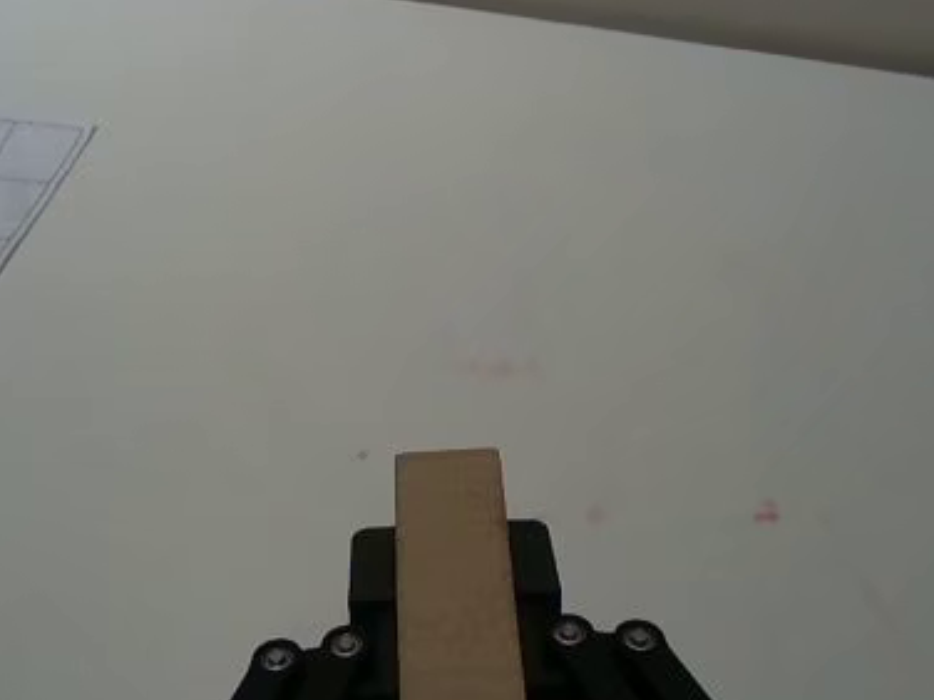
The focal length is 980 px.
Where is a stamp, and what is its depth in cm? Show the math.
Position in the image: (458, 587)
Endpoints: (395, 606), (517, 599)
Span in pixels = √((517 − 395)² + (606 − 599)²) = 122 px
True span ≈ 1.8 cm
Distance = focal length × true span ÷ span in pixels = 980 × 1.8 ÷ 122 = 14.5 cm
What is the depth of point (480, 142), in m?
0.368
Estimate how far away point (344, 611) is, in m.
0.248
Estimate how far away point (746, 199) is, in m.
0.353
